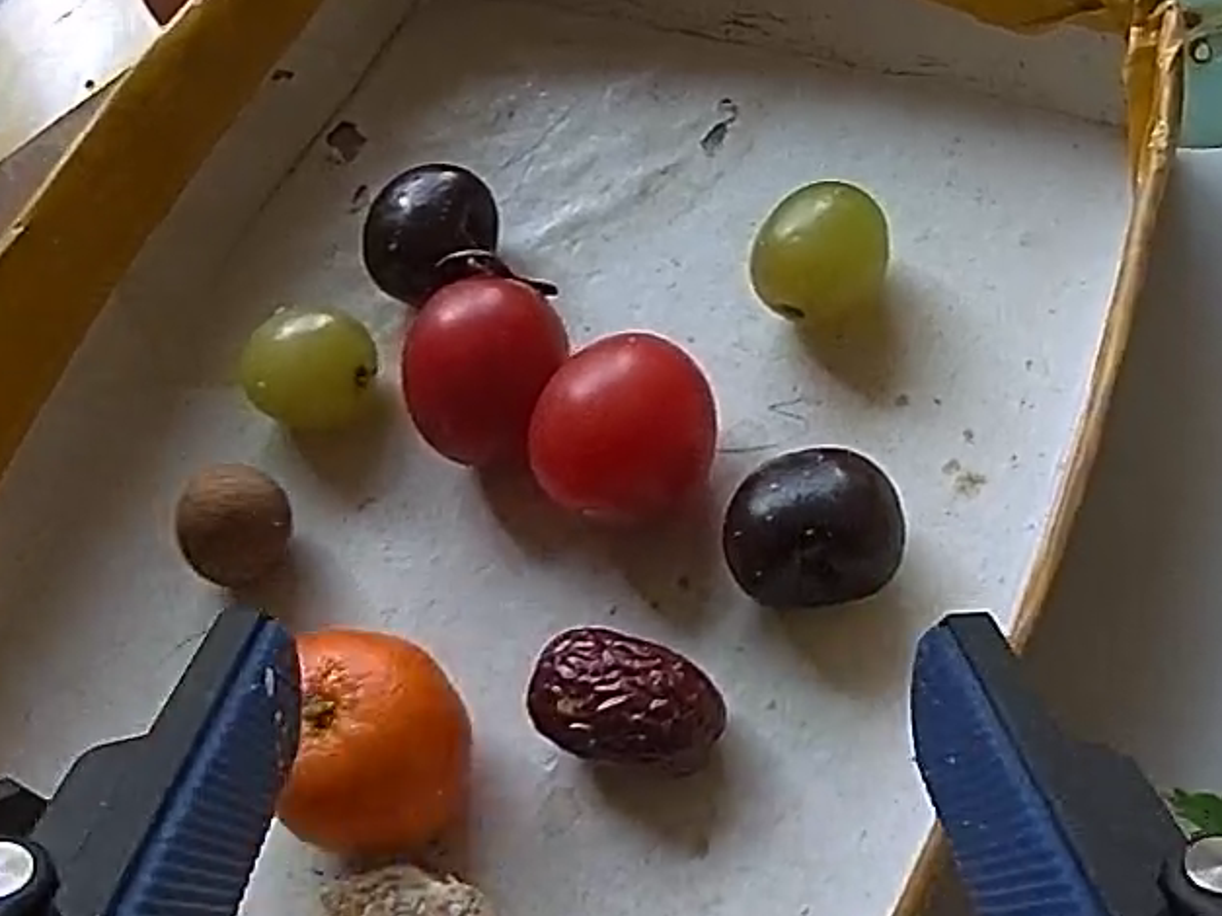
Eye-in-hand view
[request] Viewed from the camera, which direction does the mandarin at x=371, y=733 move if it trades places with the red date: right or left?
[reply] right
[request] If the mandarin at x=371, y=733 were moved halfway toward the red date, would it then be left of the red date in the camera's view?
[reply] yes
